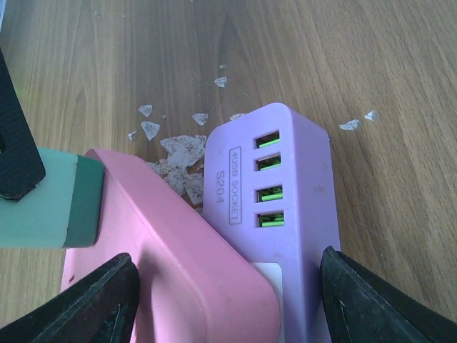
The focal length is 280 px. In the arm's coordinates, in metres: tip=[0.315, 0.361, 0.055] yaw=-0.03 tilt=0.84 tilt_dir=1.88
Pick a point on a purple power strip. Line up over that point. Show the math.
Purple power strip: pixel (268, 150)
Spot straight below the gripper: (231, 268)
Error right in the picture ~ 0.015 m
Error up in the picture ~ 0.042 m
Picture right, in the arm's axes = (cos(yaw), sin(yaw)) = (cos(-0.03), sin(-0.03)) = (1.000, -0.030)
Picture up, in the arm's axes = (-sin(yaw), cos(yaw)) = (0.030, 1.000)
Move = error right * picture right + error up * picture up = 0.015 * (1.000, -0.030) + 0.042 * (0.030, 1.000) = (0.016, 0.042) m
Goal = tip + move = (0.315, 0.361) + (0.016, 0.042) = (0.331, 0.403) m
Length of the move = sqrt(0.016**2 + 0.042**2) = 0.045 m
Already lined up (within 0.02 m)? 0.045 >= 0.02, so no
